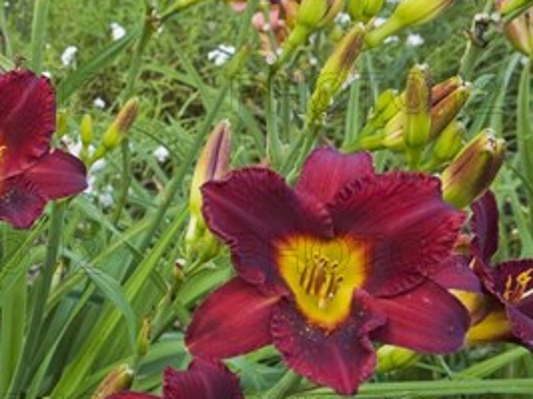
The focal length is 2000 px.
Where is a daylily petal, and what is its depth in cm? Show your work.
Pixel: (257, 219)
Edges: (203, 203), (331, 235)
Size in pixels = sqrt((331 - 203)^2 + (235 - 203)^2) = 132 px
Real size: about 6.1 cm
Distance from the camera = focal length * real size / size in pixels = 2000 * 6.1 / 132 = 92.4 cm
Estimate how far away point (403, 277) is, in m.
0.922
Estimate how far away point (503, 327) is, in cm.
99.7
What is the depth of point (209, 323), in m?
0.907
